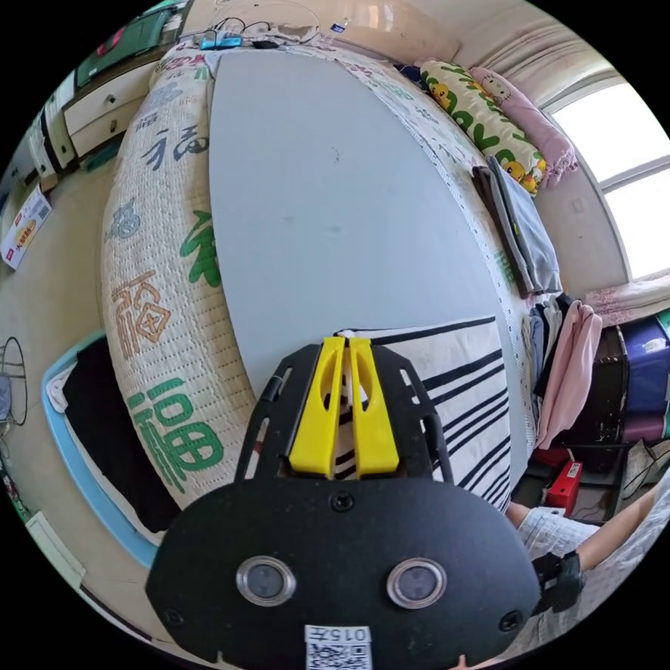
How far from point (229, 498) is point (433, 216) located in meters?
0.403

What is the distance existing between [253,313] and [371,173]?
275mm

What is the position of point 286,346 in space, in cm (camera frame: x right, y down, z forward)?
(-4.4, 1.0, 18.7)

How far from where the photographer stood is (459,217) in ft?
1.118

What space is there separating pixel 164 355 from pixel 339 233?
0.729 feet

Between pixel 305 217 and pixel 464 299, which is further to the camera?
pixel 464 299

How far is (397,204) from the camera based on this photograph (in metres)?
0.270

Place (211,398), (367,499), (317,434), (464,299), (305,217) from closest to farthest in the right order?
1. (367,499)
2. (317,434)
3. (211,398)
4. (305,217)
5. (464,299)

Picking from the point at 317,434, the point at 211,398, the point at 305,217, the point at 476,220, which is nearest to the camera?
the point at 317,434

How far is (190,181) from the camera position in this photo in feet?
0.625

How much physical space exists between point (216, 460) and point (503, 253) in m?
0.691

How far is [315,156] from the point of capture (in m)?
0.241

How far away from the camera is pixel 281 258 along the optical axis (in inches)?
7.79

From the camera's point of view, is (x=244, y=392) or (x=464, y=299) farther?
(x=464, y=299)

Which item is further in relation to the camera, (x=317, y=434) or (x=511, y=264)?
(x=511, y=264)

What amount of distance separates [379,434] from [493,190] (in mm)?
675

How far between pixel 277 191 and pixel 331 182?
77 mm

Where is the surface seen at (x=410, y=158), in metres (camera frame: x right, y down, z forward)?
(0.148, -0.363, 0.329)

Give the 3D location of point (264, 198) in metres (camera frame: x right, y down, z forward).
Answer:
(-0.080, -0.148, 0.198)

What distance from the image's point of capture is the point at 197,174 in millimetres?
194

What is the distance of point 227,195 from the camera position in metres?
0.184

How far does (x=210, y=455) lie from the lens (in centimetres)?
15.8

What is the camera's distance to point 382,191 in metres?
0.266
